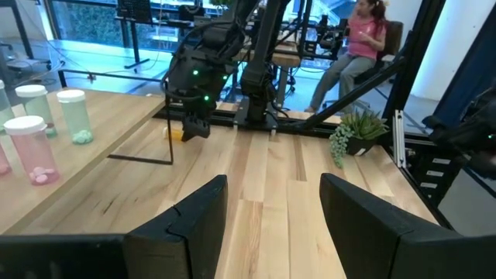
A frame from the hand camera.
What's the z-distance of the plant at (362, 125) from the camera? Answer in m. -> 0.600 metres
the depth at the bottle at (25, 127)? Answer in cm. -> 21.9 centimetres
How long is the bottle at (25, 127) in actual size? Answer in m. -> 0.066 metres
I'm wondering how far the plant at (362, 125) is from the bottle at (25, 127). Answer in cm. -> 60.3 centimetres
